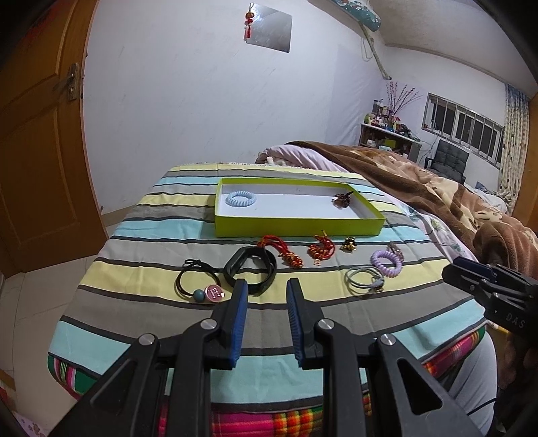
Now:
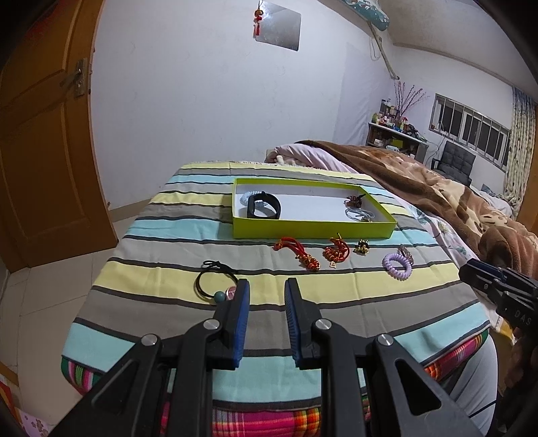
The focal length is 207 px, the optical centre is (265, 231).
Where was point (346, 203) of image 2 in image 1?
[334, 201]
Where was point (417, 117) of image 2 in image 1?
[409, 117]
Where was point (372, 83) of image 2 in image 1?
[364, 84]
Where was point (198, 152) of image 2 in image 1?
[190, 155]
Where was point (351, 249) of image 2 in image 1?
[338, 247]
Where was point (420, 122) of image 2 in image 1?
[413, 122]
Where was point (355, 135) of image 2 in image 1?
[347, 136]
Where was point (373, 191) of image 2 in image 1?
[363, 189]
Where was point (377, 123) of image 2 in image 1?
[370, 123]
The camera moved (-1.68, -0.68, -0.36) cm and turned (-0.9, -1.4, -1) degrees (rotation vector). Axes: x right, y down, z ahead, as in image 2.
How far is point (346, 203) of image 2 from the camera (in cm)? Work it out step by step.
In image 1: (334, 201)
Lens distortion: too large to triangulate
Estimated depth ~ 40.6 cm
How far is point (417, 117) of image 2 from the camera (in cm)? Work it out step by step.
In image 1: (409, 117)
Lens distortion: too large to triangulate
Estimated depth ~ 177.2 cm
